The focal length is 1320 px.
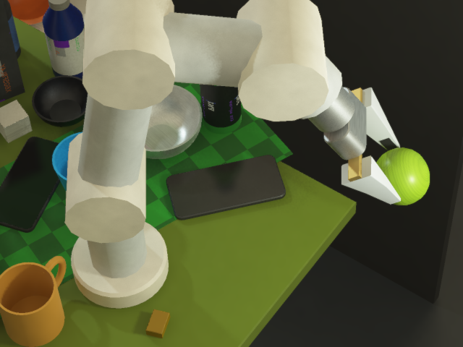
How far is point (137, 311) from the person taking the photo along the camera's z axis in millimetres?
1733

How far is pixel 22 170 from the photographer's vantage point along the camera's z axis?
6.128 feet

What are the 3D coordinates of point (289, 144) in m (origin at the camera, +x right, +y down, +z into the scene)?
(0.109, -0.053, 2.451)

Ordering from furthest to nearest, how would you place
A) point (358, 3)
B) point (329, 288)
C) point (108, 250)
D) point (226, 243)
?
point (329, 288), point (358, 3), point (226, 243), point (108, 250)

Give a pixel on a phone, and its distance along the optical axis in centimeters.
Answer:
[28, 186], 185.1 centimeters

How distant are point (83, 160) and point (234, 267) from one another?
0.32m

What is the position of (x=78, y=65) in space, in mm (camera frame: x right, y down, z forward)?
(-227, -161, 1953)

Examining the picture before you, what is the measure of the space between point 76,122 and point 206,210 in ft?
0.79

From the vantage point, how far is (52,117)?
1930 mm

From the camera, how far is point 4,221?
5.956 ft

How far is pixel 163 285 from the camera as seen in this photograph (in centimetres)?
175.5

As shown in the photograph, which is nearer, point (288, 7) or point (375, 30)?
point (288, 7)

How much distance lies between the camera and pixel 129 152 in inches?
59.69

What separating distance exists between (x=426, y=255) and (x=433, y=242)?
0.05 m

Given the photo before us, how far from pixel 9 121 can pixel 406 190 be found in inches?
24.22

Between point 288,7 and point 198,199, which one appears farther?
point 198,199

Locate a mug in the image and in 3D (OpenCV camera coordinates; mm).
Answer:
(29, 296), at (-268, 164, 1746)

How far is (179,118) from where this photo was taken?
1.91m

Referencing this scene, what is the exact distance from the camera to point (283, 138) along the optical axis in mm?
2449
